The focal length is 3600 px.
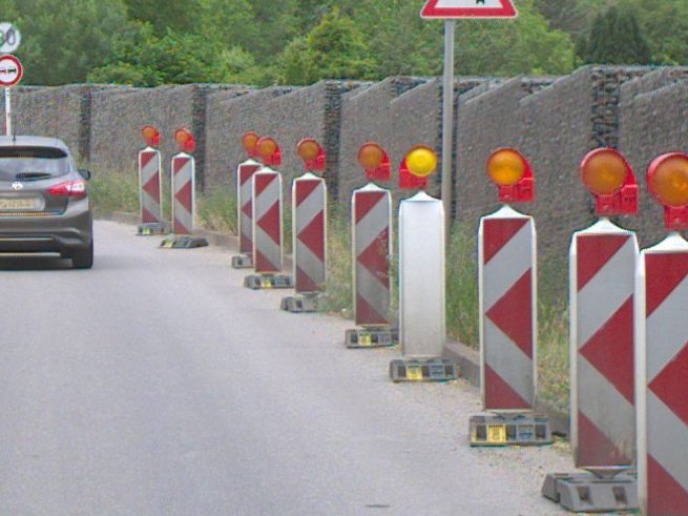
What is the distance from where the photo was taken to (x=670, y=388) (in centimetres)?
1577

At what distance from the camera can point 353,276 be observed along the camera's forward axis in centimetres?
3247

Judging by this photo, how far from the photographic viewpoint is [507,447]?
18862 mm

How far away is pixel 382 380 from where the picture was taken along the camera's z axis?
23969 mm

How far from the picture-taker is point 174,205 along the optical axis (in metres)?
50.8

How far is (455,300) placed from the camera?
23942 millimetres

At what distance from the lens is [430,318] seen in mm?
23929

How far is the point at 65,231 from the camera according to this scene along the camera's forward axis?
40.1 metres
